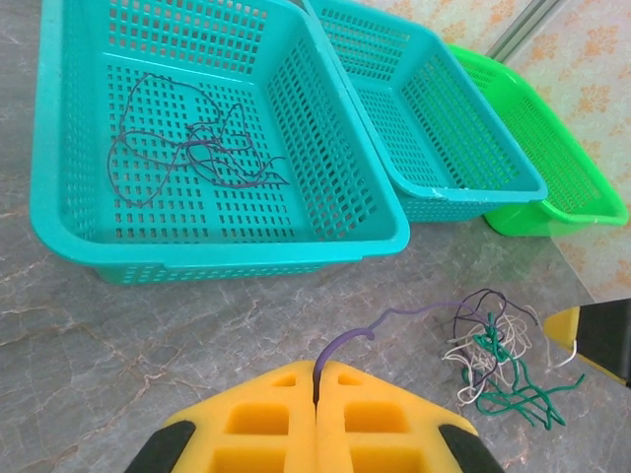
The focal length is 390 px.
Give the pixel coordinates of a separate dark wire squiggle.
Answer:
(187, 148)

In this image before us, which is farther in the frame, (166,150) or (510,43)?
(510,43)

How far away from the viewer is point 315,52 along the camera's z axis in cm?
43.1

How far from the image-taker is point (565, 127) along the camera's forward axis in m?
0.695

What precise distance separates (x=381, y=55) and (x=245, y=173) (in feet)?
1.172

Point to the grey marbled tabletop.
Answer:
[148, 335]

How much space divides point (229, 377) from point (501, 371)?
298mm

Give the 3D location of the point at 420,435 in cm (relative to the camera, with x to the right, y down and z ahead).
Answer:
(1.7, 3.1, 6.1)

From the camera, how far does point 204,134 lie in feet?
1.381

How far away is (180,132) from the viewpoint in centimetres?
40.7

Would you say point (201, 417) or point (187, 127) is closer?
point (201, 417)

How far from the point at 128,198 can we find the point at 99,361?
14.1cm

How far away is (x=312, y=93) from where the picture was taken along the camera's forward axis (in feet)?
1.410

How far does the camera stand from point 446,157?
58.8 cm

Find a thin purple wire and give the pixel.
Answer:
(400, 312)

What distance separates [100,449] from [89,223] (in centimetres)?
15.2

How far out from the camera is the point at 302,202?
41.8 centimetres

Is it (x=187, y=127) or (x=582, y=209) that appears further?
(x=582, y=209)

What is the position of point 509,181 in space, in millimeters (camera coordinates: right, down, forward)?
(263, -74, 510)

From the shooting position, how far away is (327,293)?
15.09 inches
